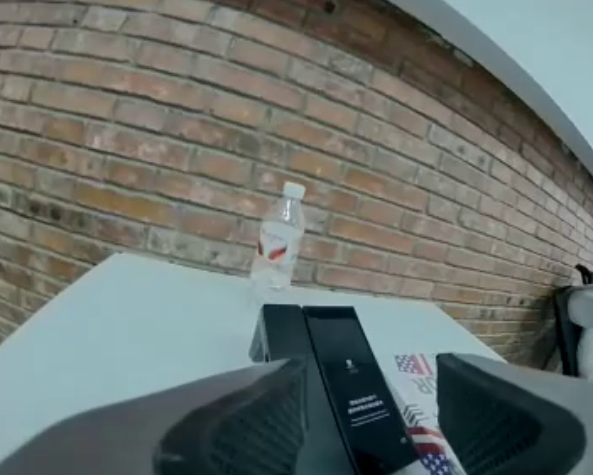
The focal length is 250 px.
the spot at (377, 396)/the spot at (554, 146) closer to camera: spot at (377, 396)
which farther the spot at (367, 332) or the spot at (524, 352): spot at (524, 352)
the spot at (365, 19) depth value (centimeters): 46.1
